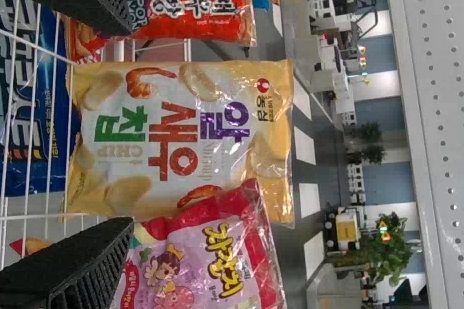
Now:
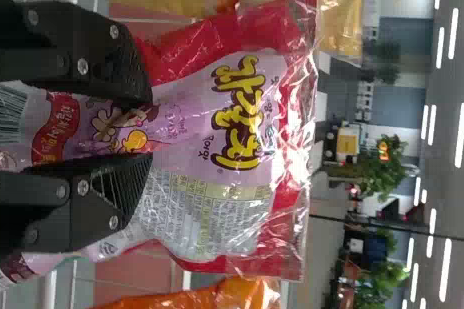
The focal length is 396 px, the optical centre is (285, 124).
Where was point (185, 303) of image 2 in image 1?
out of view
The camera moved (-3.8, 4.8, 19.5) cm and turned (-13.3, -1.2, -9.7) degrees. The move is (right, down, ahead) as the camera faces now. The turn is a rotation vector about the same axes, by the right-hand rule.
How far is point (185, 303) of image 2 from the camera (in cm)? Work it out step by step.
In image 1: out of view, so can't triangulate
Estimated depth: about 23.2 cm
